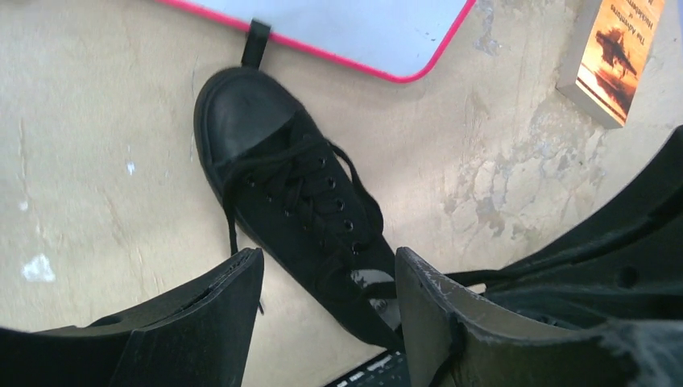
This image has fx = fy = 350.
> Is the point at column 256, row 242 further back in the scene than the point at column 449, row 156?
No
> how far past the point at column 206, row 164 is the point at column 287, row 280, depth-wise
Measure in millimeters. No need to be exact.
56 mm
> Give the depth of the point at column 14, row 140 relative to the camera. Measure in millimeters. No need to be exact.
213 mm
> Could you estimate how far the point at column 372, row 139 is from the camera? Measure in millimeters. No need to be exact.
307 mm
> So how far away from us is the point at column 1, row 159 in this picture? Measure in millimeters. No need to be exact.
211 mm
